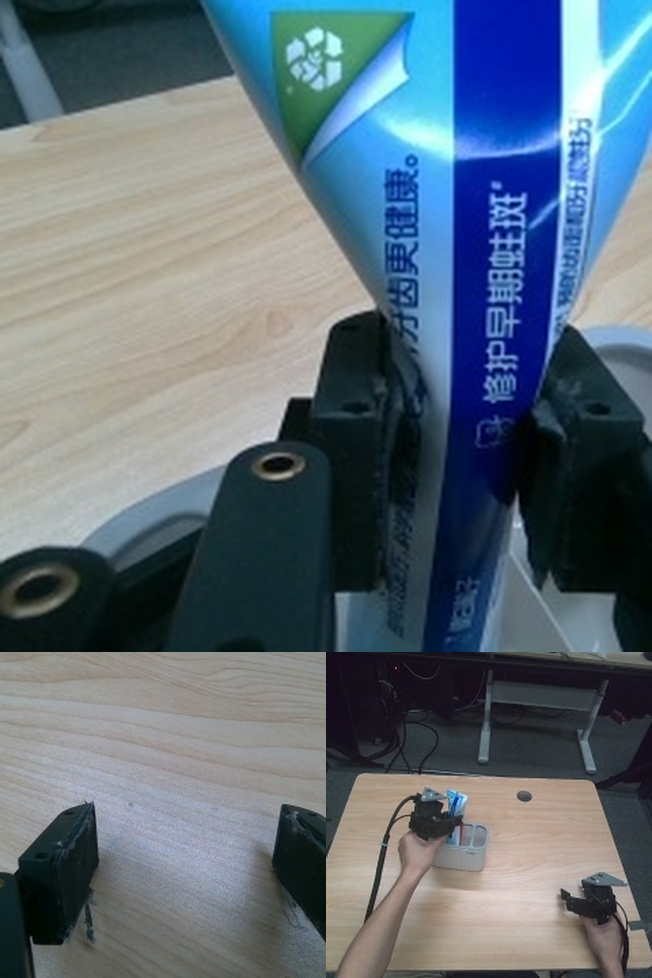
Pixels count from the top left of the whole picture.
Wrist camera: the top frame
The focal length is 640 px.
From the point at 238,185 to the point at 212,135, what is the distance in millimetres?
42

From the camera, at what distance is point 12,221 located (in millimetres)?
308

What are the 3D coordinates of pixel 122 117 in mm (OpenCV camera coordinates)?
(-109, -113, 358)

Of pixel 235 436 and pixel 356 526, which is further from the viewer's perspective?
pixel 235 436

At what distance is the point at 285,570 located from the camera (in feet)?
0.183

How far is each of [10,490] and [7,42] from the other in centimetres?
139.3

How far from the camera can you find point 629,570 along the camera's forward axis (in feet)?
0.227

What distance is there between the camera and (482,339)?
0.073 meters

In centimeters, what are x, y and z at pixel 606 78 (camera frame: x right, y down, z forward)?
(2.8, -2.5, 6.2)

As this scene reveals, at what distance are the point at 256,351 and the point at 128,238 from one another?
0.087 meters

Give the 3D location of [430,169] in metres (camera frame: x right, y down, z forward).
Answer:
(0.011, -0.016, 0.065)

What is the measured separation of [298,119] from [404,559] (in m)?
0.060

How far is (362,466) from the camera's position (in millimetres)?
76

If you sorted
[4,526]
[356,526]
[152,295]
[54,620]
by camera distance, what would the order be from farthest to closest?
1. [152,295]
2. [4,526]
3. [356,526]
4. [54,620]

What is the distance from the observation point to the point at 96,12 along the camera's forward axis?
1.522 m

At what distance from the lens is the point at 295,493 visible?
6.6 centimetres

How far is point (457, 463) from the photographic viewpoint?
0.082 m

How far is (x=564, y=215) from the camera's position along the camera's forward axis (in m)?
0.066

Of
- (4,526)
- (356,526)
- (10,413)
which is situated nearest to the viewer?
(356,526)

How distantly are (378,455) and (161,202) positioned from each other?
0.272 meters

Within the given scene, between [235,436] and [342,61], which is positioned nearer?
[342,61]

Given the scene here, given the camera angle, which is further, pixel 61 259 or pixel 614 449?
pixel 61 259

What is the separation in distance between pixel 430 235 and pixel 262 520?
34 mm
